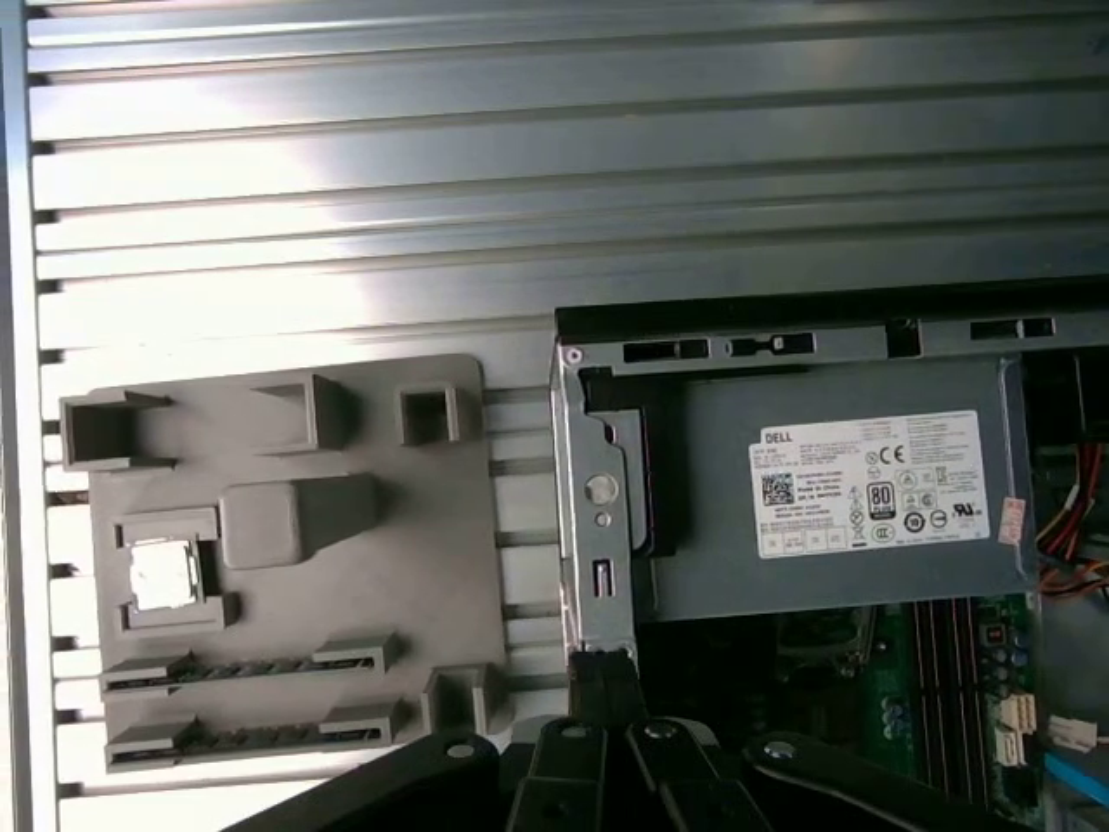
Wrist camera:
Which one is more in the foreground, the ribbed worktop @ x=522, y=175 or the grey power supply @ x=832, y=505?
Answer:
The grey power supply
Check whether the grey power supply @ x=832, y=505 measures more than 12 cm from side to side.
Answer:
Nope
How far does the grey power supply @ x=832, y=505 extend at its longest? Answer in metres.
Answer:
Roughly 0.114 m
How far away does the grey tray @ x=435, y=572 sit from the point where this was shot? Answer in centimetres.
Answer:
Roughly 37.3 cm
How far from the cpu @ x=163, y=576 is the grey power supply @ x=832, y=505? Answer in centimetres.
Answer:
Roughly 33.0 cm
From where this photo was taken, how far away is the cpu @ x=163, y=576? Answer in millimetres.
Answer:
Roughly 359 mm
